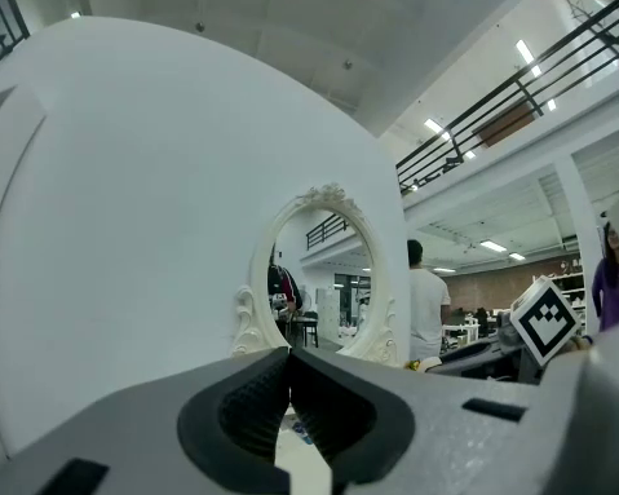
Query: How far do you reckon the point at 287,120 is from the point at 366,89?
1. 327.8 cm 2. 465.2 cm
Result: 2
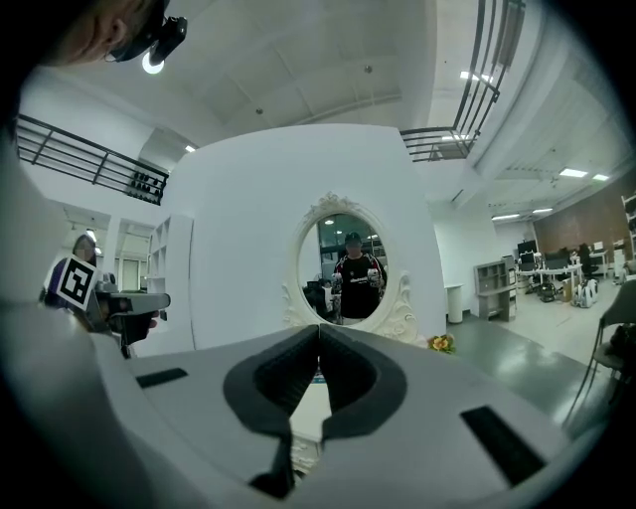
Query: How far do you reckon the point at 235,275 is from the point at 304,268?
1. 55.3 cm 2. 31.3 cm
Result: 1
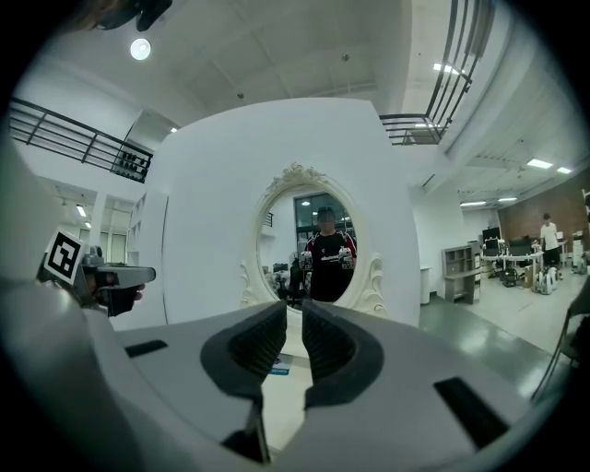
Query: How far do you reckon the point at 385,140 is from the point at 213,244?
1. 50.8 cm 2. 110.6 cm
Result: 2
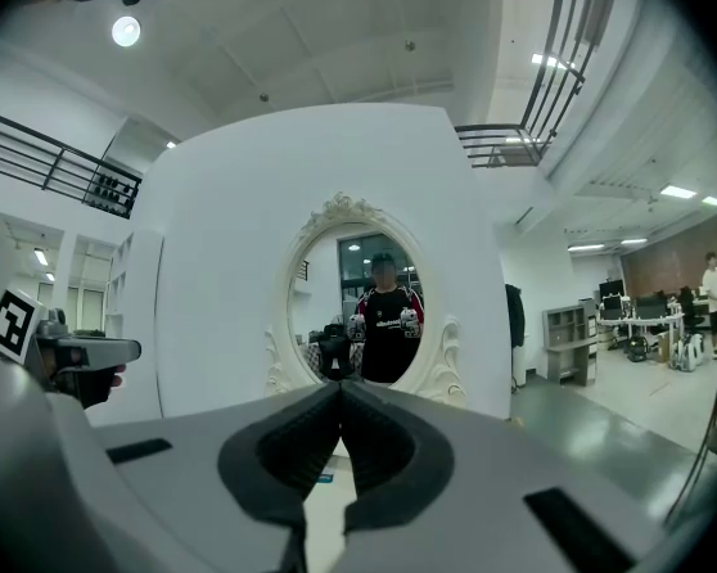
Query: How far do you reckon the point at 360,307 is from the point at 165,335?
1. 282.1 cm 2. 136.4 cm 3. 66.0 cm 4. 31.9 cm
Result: 2
